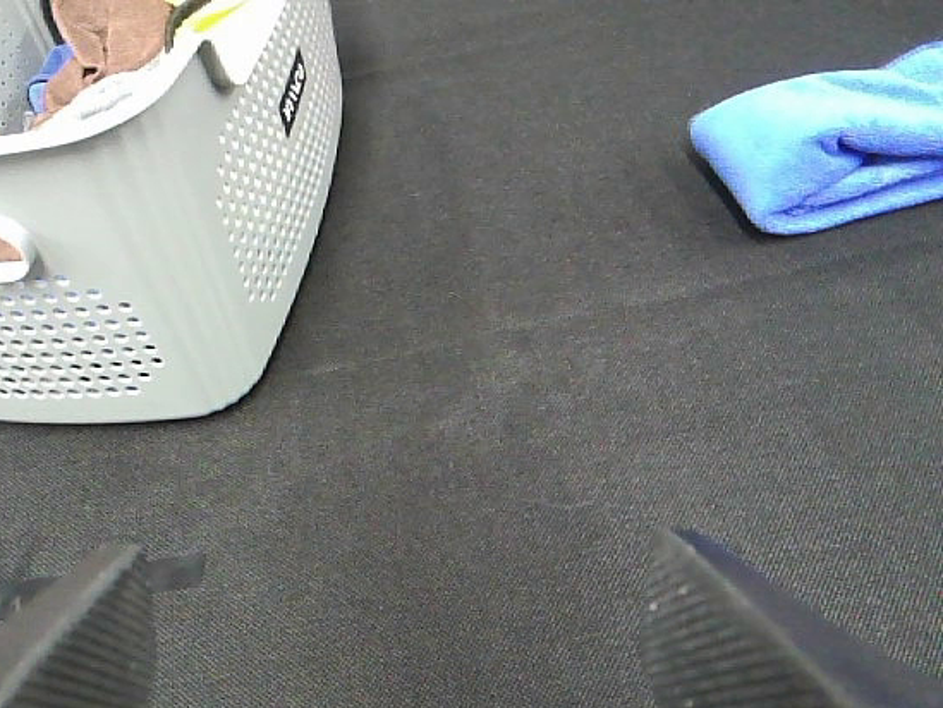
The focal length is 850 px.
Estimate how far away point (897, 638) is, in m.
0.341
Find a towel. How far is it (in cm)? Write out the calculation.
Location: (815, 153)
Edges: (812, 75), (850, 220)
Size in the image = sqrt((850 - 812)**2 + (220 - 75)**2) = 150 px
Physical size ~ 8.7 cm
Depth = focal length * physical size / size in the image = 850 * 8.7 / 150 = 49.3 cm
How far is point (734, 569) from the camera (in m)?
0.103
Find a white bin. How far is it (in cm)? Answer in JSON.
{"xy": [162, 215], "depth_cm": 35.3}
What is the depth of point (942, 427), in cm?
39.8
